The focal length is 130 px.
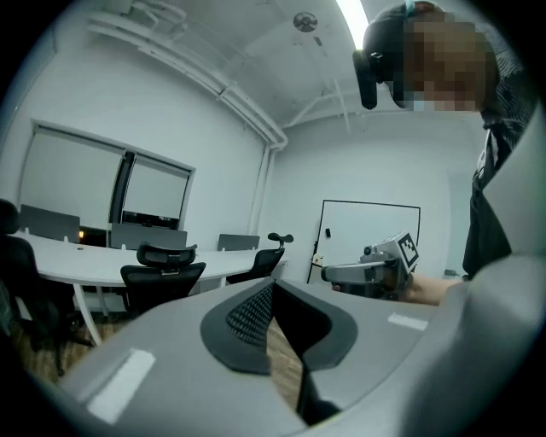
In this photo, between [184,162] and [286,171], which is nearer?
[184,162]

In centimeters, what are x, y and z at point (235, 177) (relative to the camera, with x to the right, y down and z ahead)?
(-58.2, -61.3, 193.2)

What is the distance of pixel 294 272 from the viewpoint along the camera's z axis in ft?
6.57

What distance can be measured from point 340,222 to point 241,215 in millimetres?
1504

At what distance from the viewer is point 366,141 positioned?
1.66 meters

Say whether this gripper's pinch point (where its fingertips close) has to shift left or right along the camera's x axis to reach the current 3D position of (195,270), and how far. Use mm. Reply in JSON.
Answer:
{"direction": "left", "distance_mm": 520}

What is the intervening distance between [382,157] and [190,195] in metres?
2.75

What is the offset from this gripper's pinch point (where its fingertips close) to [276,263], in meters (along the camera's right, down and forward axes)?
(0.044, 0.580, 1.548)

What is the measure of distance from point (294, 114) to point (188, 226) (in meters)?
2.85

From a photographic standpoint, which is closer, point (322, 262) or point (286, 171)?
point (322, 262)

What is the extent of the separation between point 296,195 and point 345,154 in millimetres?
1090

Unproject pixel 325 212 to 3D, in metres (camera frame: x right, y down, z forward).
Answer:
(0.706, -0.053, 1.656)

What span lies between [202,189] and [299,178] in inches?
62.37

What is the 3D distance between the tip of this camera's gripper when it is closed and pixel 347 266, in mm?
123

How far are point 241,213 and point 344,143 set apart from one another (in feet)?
6.98

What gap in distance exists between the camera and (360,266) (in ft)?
0.55

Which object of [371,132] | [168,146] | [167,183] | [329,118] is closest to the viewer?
[168,146]

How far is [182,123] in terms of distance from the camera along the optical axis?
3.827 feet

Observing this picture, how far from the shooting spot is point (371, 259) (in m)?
0.21

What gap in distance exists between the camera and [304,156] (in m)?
2.23

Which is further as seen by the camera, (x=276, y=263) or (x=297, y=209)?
(x=297, y=209)

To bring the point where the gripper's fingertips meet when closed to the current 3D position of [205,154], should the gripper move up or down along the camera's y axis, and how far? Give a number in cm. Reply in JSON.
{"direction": "up", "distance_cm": 86.9}

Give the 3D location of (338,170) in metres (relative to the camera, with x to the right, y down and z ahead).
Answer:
(1.047, -0.735, 1.870)

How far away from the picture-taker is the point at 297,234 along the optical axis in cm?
208.6

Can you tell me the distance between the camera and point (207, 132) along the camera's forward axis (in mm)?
1451

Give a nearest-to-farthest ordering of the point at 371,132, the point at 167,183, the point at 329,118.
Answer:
the point at 167,183 < the point at 371,132 < the point at 329,118

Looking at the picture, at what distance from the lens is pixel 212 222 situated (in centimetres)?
168.9
